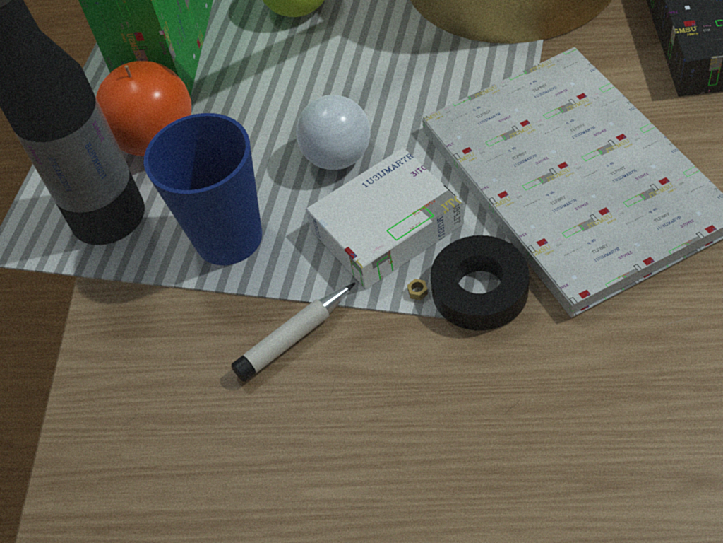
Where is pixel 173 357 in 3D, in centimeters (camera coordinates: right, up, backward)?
(-13.2, -6.0, -69.5)

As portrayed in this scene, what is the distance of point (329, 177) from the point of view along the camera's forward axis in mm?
773

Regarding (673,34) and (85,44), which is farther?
(85,44)

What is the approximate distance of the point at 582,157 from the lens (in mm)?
734

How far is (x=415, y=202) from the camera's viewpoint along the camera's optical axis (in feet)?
2.340

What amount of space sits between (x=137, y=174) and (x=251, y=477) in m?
0.288

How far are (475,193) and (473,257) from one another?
7.0cm

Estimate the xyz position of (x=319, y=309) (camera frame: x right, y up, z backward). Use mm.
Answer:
(-29, -26, -684)

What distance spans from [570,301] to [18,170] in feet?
5.092

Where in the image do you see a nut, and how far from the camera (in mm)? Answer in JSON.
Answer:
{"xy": [416, 285], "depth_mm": 700}

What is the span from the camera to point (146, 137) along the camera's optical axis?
76.7 cm

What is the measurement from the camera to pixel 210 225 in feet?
2.253

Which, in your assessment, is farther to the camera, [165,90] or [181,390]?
[165,90]

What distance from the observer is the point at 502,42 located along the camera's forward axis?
0.837 m

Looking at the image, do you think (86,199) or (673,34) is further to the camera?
(673,34)

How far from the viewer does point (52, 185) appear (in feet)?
2.327

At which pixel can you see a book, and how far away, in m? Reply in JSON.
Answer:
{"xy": [577, 179], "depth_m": 0.722}

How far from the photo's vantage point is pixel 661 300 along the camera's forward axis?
0.675m

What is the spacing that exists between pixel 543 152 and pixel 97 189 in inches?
12.92
